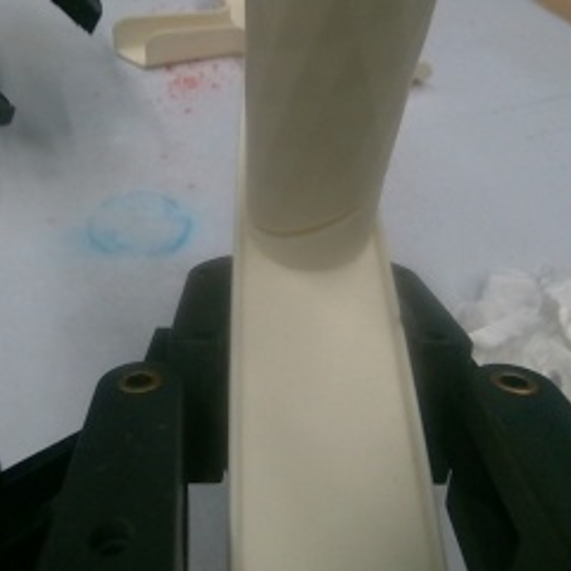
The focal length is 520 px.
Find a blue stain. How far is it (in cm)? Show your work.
Location: (139, 222)
Endpoints: (89, 223), (191, 223)
Apparent size = 191 - 89 = 102 px
Actual size ≈ 4.8 cm
Distance = focal length · actual size / apparent size = 520 · 4.8 / 102 = 24.5 cm
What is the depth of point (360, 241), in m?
0.094
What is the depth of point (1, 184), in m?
0.258
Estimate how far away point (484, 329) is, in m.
0.218
